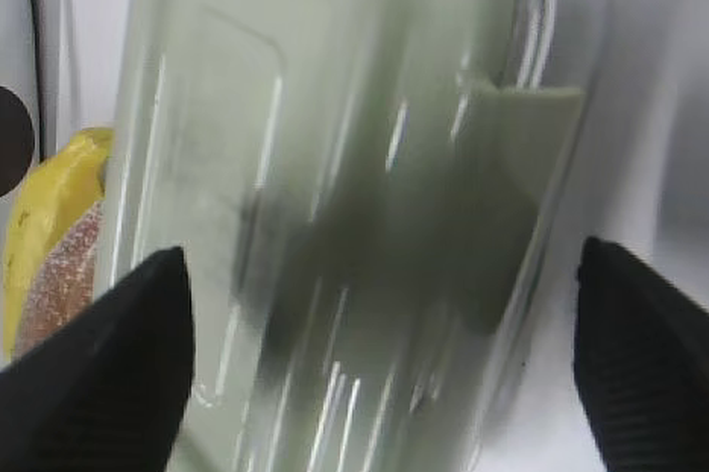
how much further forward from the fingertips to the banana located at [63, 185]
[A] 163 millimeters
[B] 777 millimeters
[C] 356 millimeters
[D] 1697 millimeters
[A] 163 millimeters
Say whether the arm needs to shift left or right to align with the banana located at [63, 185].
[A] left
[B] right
[A] left
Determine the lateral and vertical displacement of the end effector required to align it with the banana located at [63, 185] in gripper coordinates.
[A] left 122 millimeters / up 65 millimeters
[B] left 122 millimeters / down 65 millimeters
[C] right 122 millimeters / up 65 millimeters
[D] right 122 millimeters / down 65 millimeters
[B] left 122 millimeters / down 65 millimeters
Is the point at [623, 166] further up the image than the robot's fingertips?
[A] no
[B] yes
[B] yes
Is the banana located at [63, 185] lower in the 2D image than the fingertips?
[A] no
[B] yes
[A] no
